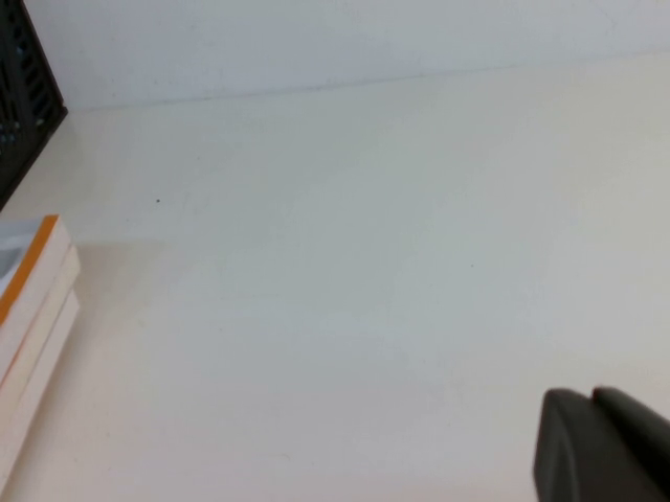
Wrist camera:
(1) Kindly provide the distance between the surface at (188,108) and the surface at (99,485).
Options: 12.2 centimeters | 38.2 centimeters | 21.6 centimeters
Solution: 38.2 centimeters
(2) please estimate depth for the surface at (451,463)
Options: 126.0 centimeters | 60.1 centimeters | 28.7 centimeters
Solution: 28.7 centimeters
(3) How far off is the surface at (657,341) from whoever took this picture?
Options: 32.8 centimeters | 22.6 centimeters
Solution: 32.8 centimeters
